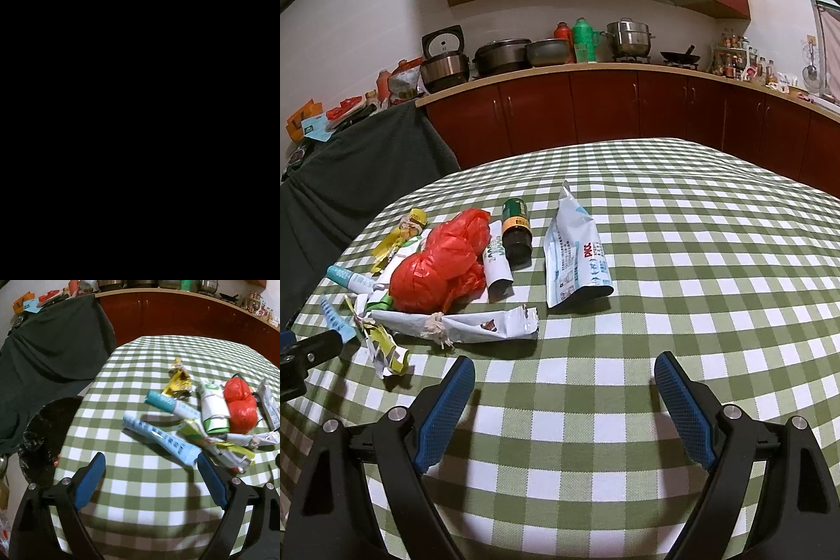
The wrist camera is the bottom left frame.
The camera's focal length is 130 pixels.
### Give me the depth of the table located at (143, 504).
That's 10.5cm.

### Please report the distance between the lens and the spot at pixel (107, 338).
99.6cm from the camera.

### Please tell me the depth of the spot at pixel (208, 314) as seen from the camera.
Roughly 90.8cm from the viewpoint.

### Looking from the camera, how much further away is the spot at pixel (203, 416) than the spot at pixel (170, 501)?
Estimated 3.6cm.

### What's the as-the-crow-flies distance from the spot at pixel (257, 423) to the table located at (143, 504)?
The distance is about 19.5cm.

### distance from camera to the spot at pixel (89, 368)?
113.6cm or so.

